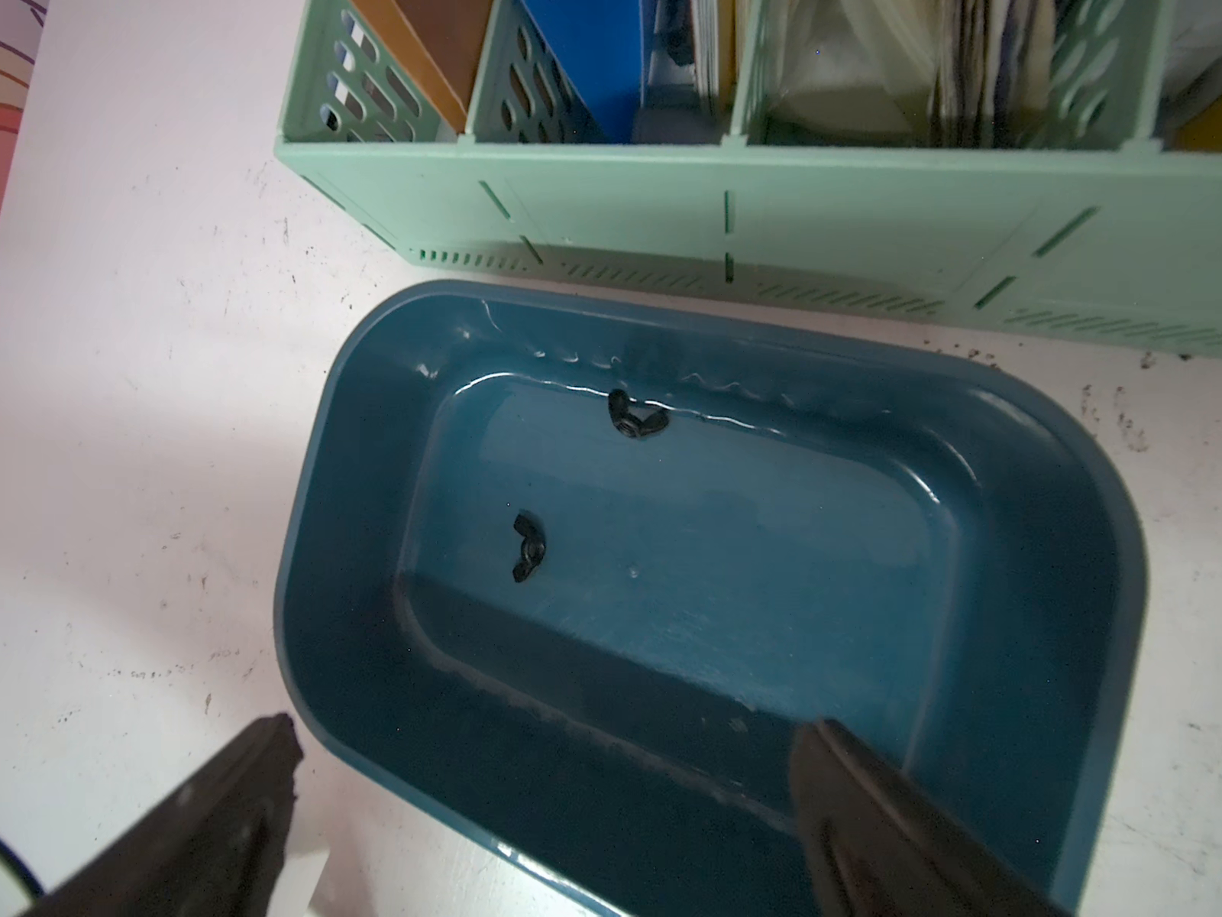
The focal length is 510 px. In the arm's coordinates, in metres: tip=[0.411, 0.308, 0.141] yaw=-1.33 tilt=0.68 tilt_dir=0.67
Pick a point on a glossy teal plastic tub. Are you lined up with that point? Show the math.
Glossy teal plastic tub: pixel (862, 549)
Where the gripper would land if it went straight down: (653, 634)
Error right in the picture ~ 0.078 m
Error up in the picture ~ 0.033 m
Picture right, in the arm's axes = (cos(yaw), sin(yaw)) = (cos(-1.33), sin(-1.33)) = (0.238, -0.971)
Picture up, in the arm's axes = (-sin(yaw), cos(yaw)) = (0.971, 0.238)
Move = error right * picture right + error up * picture up = 0.078 * (0.238, -0.971) + 0.033 * (0.971, 0.238) = (0.051, -0.068) m
New position = tip + move = (0.411, 0.308) + (0.051, -0.068) = (0.462, 0.240) m
Distance to move = sqrt(0.051**2 + (-0.068)**2) = 0.085 m
Lined up (within 0.02 m)? 0.085 >= 0.02, so no
